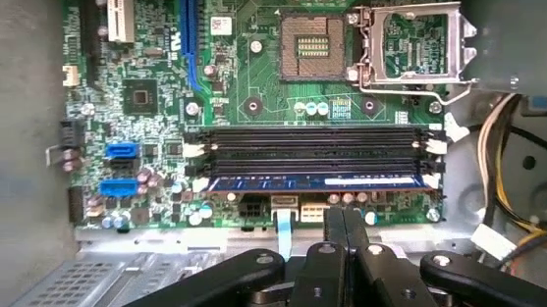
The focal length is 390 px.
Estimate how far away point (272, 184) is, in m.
0.235
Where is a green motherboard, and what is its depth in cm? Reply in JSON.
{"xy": [246, 78], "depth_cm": 24.8}
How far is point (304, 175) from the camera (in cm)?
24.6
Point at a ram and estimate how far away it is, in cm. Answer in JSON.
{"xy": [314, 181], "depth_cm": 23.7}
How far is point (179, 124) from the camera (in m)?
0.250
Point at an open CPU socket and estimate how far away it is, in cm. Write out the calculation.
Pixel: (312, 47)
Edges: (313, 14), (313, 80)
Size in pixels = 80 - 14 = 66 px
True size: about 4.2 cm
Depth = focal length * true size / size in pixels = 390 * 4.2 / 66 = 24.8 cm
